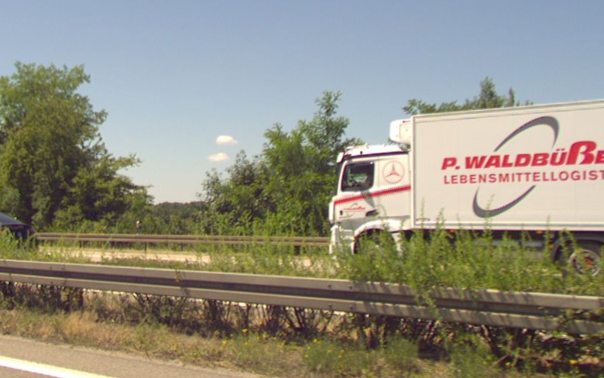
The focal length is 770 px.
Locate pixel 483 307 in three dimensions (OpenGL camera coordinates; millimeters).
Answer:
(1505, -992, -7166)

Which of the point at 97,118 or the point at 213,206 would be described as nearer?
the point at 213,206

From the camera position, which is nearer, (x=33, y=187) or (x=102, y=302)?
(x=102, y=302)

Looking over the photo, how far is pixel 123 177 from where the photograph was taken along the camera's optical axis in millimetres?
41744

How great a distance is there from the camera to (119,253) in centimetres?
974

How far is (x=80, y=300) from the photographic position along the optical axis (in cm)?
989

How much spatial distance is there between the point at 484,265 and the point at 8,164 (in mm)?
38806

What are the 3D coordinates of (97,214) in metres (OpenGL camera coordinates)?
(-11.38, -1.39, -42.12)

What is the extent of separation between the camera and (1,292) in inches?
435

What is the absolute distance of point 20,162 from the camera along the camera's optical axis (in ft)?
136

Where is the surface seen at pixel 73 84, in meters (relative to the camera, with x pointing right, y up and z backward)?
(-14.78, 6.72, -48.72)

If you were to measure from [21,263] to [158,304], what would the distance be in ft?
7.36

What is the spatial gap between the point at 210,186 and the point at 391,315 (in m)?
29.4

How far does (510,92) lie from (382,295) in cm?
2614

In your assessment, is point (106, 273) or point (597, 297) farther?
point (106, 273)

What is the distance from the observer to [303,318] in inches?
334

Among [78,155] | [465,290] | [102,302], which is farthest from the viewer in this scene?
[78,155]

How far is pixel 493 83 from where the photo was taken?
3262cm

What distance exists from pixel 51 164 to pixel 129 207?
16.3ft

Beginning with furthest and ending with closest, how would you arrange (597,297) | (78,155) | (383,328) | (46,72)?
1. (46,72)
2. (78,155)
3. (383,328)
4. (597,297)

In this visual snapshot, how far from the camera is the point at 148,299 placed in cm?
926

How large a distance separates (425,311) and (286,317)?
2.62 meters

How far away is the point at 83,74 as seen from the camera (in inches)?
1955
